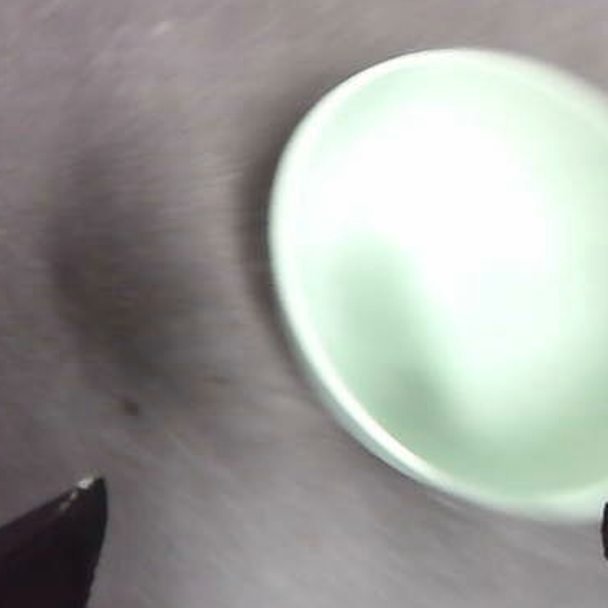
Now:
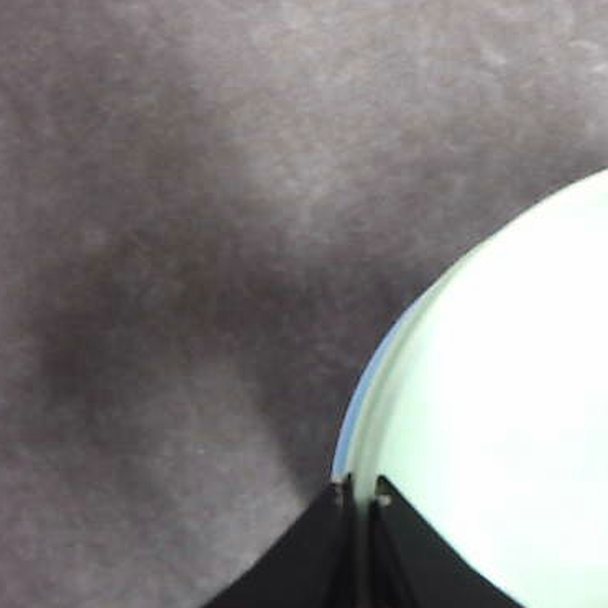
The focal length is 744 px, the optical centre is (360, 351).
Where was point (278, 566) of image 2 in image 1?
on the gripper
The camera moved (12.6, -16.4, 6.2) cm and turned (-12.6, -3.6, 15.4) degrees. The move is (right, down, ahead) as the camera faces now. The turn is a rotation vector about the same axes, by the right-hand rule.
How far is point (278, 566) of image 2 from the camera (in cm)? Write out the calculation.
In image 1: it moves with the camera, so can't triangulate
Depth ≈ 9.7 cm
